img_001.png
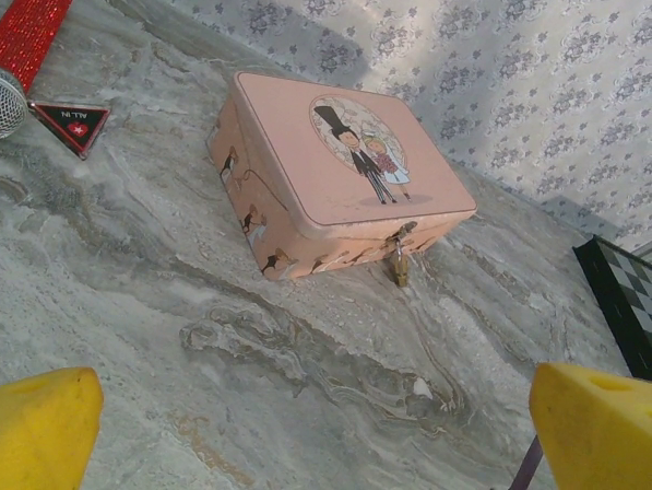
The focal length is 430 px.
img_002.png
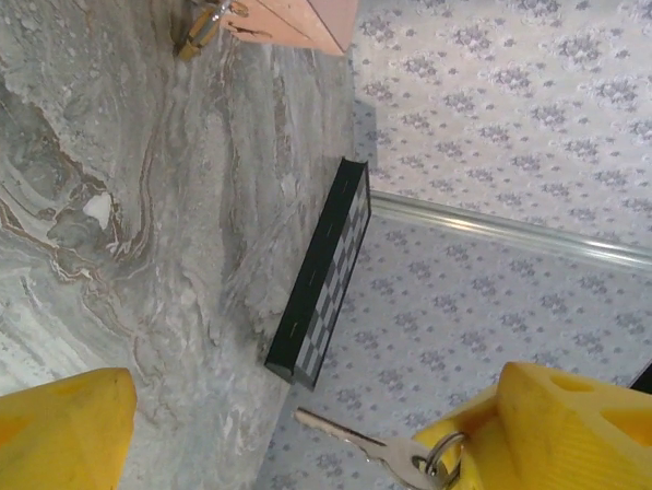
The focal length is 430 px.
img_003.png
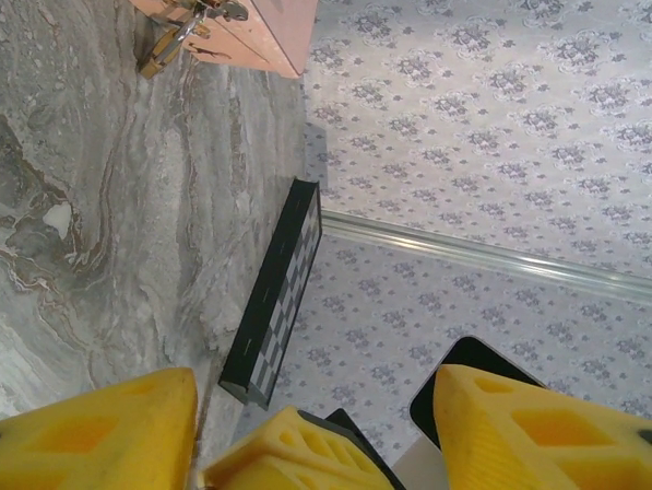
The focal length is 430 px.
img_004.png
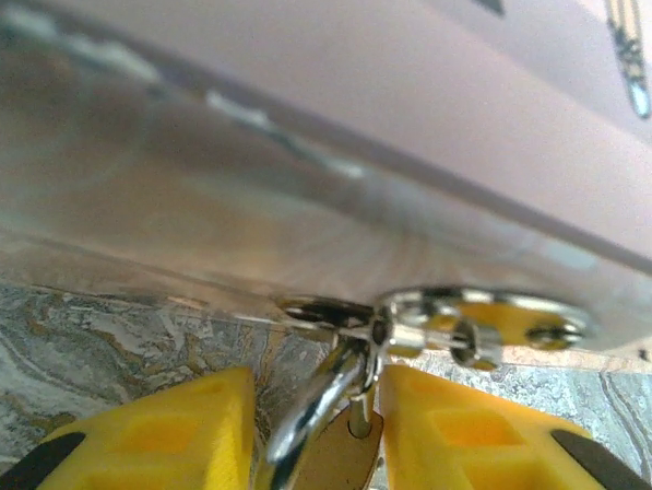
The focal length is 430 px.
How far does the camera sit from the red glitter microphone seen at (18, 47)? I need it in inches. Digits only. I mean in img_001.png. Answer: 13.6
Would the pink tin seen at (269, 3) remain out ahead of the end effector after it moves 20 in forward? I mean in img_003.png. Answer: Nope
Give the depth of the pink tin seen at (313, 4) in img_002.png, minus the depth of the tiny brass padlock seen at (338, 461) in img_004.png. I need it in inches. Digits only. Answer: 5.6
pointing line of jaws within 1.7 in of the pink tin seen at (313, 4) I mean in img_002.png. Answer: Nope
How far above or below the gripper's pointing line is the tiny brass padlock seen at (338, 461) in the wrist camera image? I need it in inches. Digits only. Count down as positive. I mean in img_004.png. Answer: 0.7
